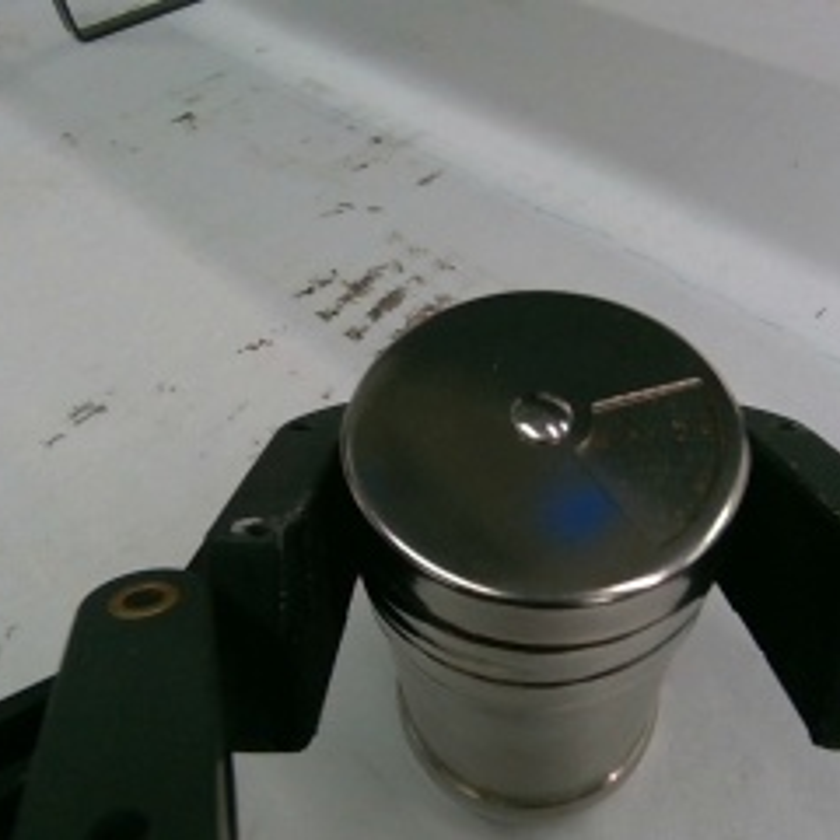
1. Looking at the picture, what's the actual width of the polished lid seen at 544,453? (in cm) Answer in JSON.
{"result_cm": 4.1}
